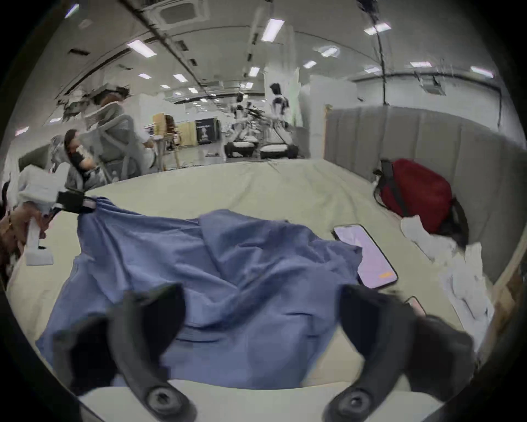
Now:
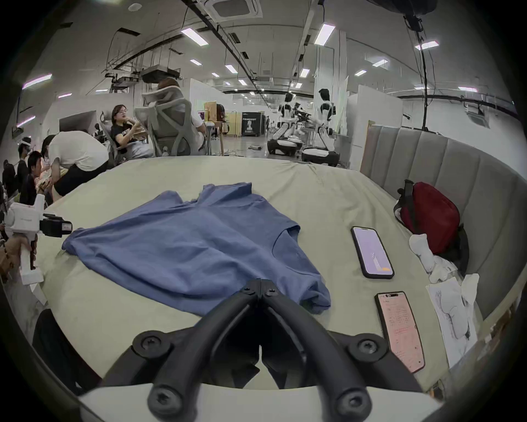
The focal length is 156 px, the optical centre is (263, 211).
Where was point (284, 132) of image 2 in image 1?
[239, 134]
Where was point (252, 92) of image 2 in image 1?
[203, 99]
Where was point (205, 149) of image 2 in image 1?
[157, 165]
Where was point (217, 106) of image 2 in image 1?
[166, 117]
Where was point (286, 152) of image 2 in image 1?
[244, 154]
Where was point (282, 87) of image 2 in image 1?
[232, 89]
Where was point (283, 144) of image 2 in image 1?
[240, 146]
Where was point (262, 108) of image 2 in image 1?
[215, 113]
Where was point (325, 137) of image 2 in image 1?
[281, 132]
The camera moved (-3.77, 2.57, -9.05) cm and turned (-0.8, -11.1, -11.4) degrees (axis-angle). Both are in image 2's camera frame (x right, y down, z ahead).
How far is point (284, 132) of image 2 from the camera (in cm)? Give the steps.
Match in image 1: (239, 134)
Lens distortion: too large to triangulate
Depth ≈ 343.9 cm
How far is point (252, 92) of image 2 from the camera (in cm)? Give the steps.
Match in image 1: (203, 99)
Lens distortion: too large to triangulate
Depth ≈ 581.9 cm
